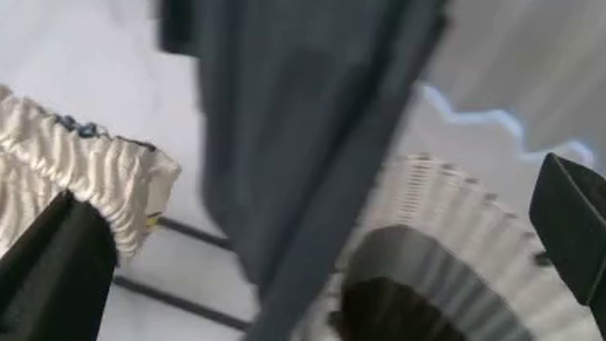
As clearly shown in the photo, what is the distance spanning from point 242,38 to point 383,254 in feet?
1.683

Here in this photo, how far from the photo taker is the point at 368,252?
0.886 meters

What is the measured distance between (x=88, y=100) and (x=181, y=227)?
38.2 cm

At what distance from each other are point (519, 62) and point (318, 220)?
3.292 feet

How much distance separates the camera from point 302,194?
14.77 inches

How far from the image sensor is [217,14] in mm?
507

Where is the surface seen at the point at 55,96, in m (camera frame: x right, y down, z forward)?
(-0.555, -0.165, 1.194)

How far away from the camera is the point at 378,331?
3.206ft

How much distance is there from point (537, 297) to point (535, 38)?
0.663 meters

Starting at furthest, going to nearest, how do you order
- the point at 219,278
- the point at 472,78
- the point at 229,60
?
the point at 472,78
the point at 219,278
the point at 229,60

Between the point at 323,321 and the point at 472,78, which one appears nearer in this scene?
the point at 323,321

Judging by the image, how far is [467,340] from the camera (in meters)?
0.881

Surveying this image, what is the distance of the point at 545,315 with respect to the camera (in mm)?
718

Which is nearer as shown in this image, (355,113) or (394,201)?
(355,113)

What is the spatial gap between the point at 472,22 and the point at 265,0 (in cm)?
88.6

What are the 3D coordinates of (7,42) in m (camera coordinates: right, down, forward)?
(-0.691, -0.300, 1.243)

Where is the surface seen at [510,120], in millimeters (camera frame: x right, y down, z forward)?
(530, -129, 1377)

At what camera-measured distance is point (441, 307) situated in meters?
0.899

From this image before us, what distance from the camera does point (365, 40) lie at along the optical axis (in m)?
0.263

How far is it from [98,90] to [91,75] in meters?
0.047

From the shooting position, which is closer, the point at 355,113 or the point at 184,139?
the point at 355,113

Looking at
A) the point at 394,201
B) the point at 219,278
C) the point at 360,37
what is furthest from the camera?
the point at 219,278

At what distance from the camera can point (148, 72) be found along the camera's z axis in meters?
1.269
